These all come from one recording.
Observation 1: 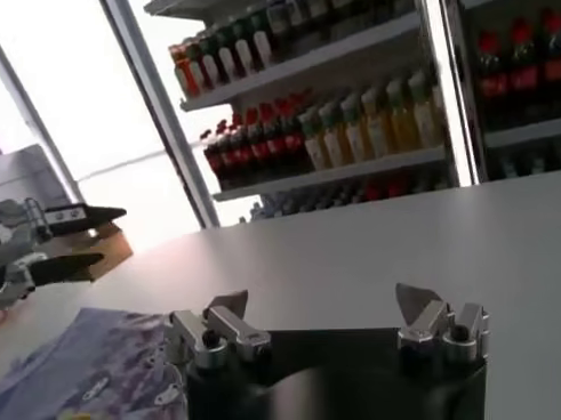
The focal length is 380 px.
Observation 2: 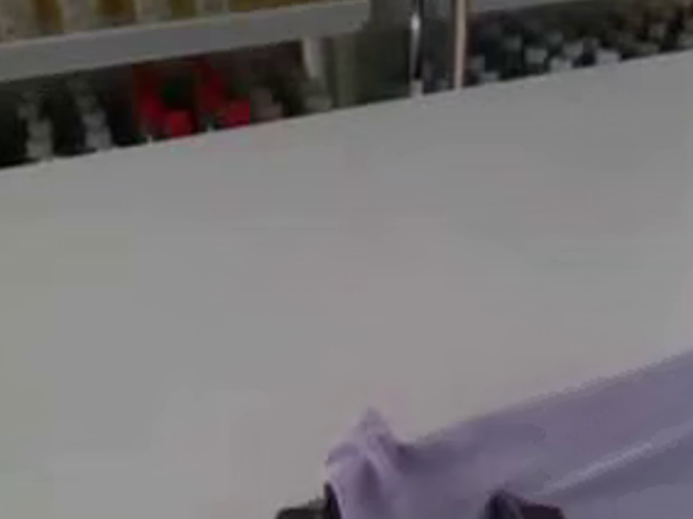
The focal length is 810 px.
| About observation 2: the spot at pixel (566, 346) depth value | 0.268 m. |
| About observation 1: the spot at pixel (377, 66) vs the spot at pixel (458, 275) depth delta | 0.968 m. |
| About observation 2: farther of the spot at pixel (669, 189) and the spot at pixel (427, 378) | The spot at pixel (669, 189). |
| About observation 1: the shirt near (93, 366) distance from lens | 0.481 m. |
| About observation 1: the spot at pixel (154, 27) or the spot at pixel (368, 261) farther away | The spot at pixel (154, 27). |
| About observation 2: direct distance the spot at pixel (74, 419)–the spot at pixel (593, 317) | 0.175 m. |
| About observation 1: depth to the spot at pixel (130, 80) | 2.342 m. |
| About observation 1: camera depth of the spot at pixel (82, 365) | 0.494 m. |
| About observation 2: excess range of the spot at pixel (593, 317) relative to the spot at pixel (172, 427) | 0.042 m. |
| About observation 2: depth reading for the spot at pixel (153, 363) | 0.262 m. |
